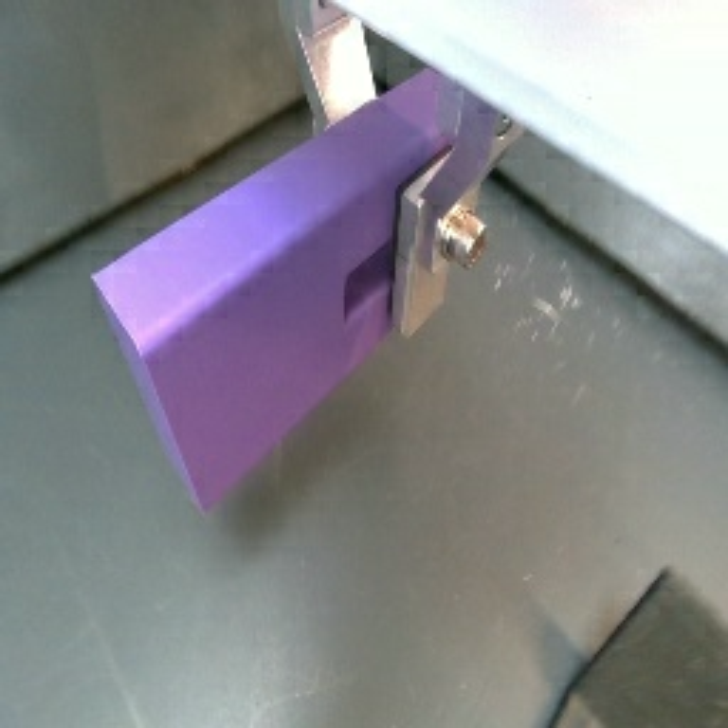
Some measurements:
The segment joining the surface at (152,453) and the surface at (584,635) has a length of 16.5 centimeters.
For the surface at (356,615) versus the surface at (410,436), the deeper object is the surface at (410,436).
The distance between the lens and the surface at (240,231) is 11.0 centimeters.
Straight-line distance, the surface at (140,493) to the surface at (356,615): 8.6 centimeters.
The camera sees the surface at (152,453) at a depth of 17.3 centimeters.
The vector from the surface at (646,237) to the surface at (240,231) has a length of 20.5 centimeters.
